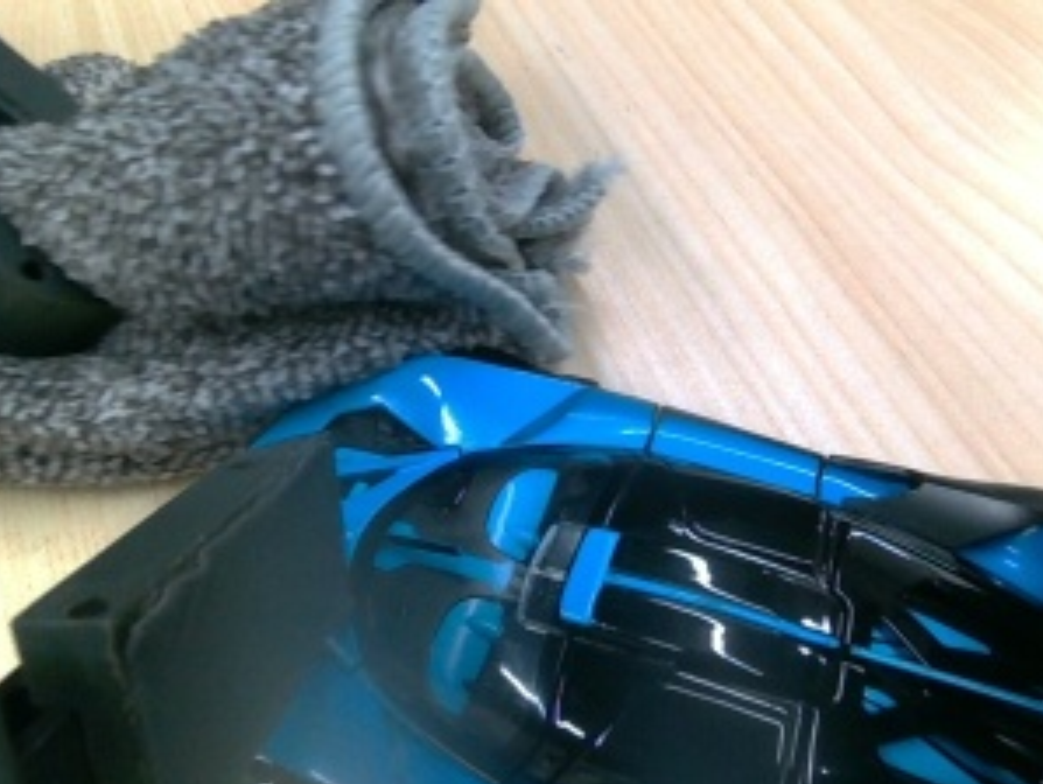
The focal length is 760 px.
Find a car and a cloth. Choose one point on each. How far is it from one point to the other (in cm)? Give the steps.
Car: at (701, 631), depth ≈ 8.2 cm
Cloth: at (285, 194), depth ≈ 9.5 cm
Offset across the image ≈ 7.2 cm
Depth offset = 9.5 − 8.2 = 1.3 cm
Straight-line distance = √(offset across the image² + depth offset²) = √(7.2² + 1.3²) = 7.3 cm
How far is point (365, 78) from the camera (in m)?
0.095
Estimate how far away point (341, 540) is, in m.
0.083
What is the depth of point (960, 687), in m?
0.081
